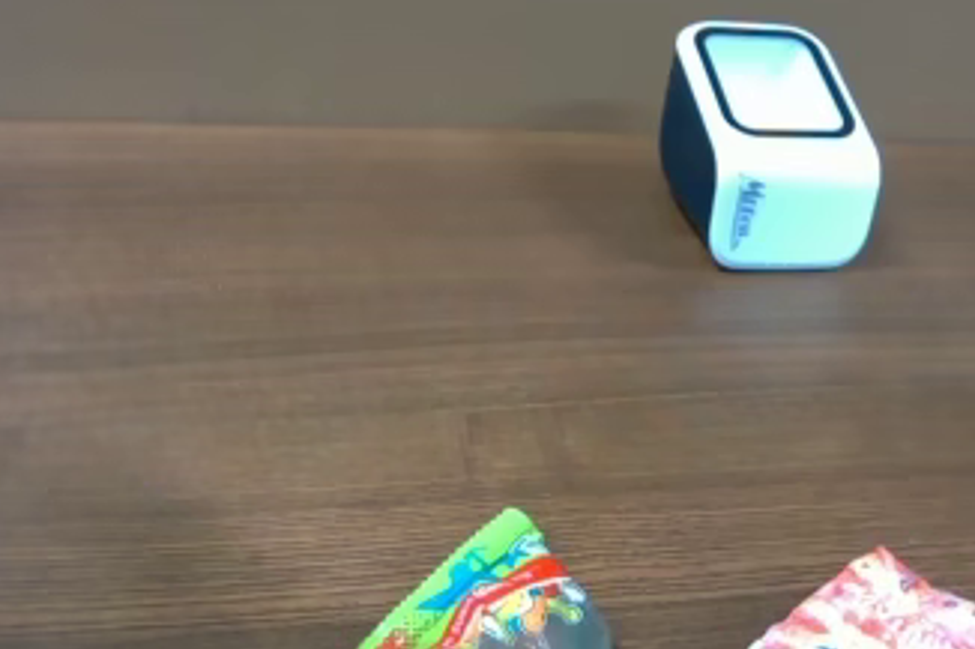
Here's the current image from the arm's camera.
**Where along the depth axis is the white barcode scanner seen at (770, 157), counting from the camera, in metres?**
The depth is 0.467m.

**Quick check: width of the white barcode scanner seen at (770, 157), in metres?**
I'd say 0.109m.

